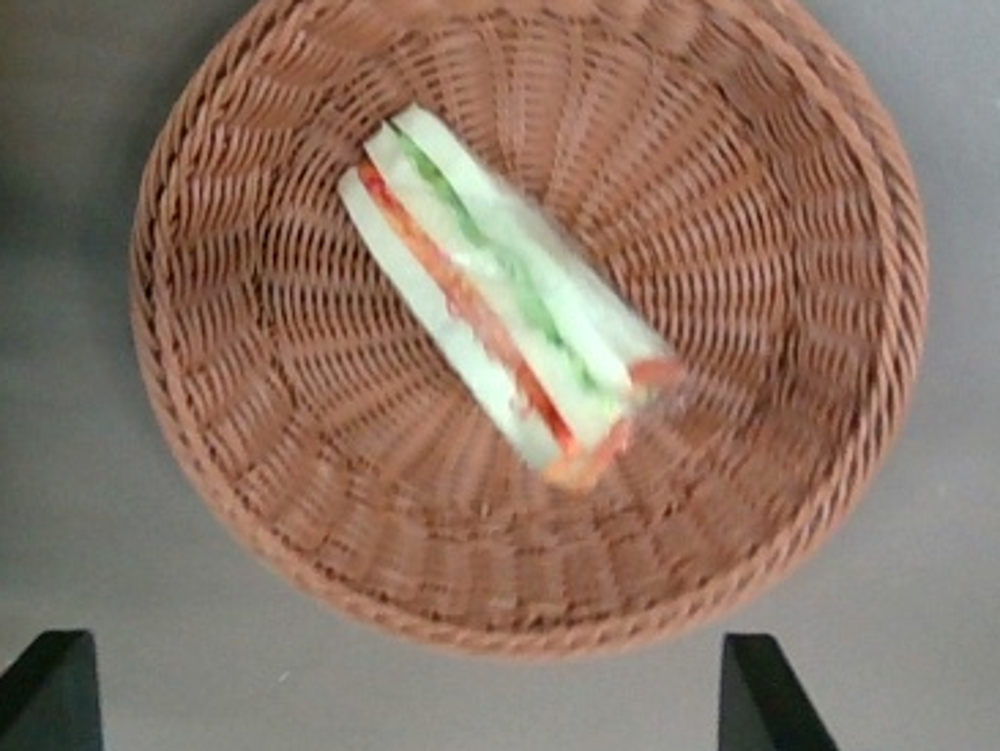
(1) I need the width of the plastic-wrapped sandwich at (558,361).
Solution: About 5.7 centimeters
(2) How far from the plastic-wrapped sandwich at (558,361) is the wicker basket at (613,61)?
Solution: About 13.3 centimeters
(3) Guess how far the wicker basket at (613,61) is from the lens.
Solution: About 40.1 centimeters
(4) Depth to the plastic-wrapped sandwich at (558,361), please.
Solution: About 33.0 centimeters
